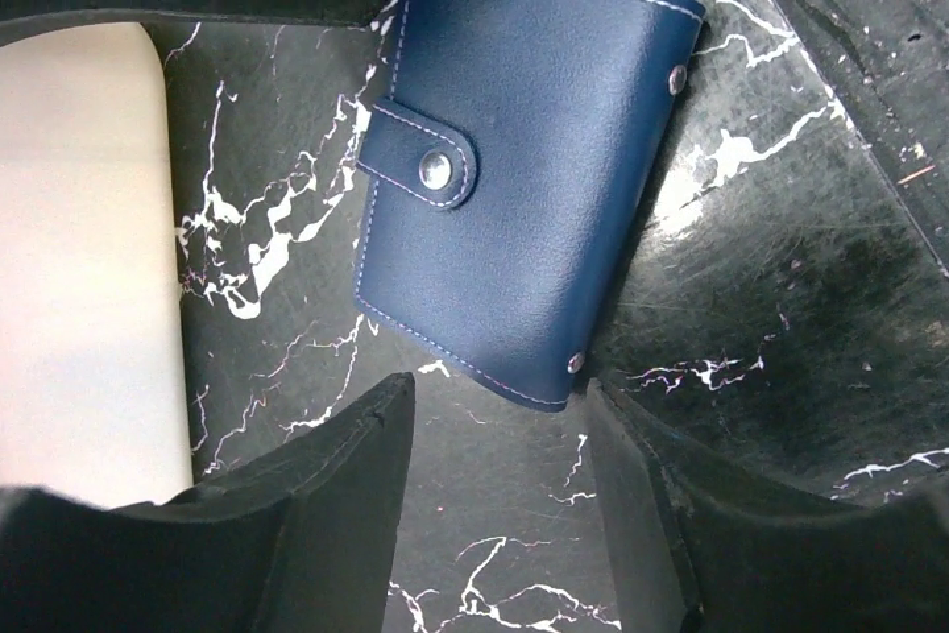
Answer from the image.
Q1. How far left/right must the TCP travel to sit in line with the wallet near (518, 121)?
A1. right 0.5 cm

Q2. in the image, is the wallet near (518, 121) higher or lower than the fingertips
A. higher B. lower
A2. A.

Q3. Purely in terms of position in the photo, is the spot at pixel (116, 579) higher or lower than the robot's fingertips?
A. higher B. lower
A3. B.

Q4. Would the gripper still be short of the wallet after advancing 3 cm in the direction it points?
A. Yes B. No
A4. A.

